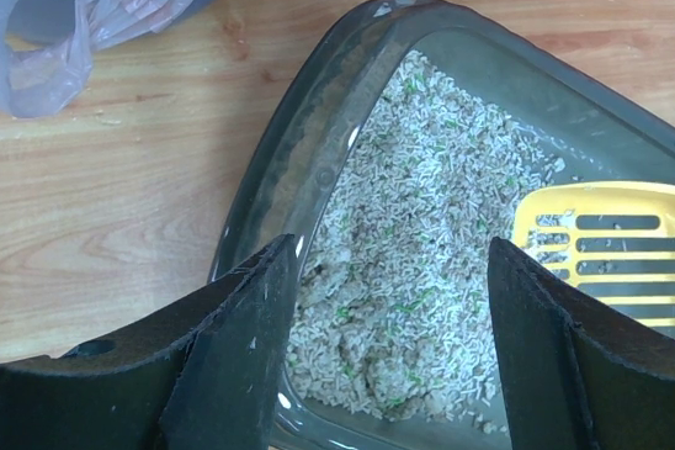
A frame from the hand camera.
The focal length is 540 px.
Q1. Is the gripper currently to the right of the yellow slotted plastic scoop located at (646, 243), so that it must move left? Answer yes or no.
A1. no

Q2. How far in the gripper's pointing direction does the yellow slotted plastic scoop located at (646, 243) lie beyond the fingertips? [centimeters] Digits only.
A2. 5.4

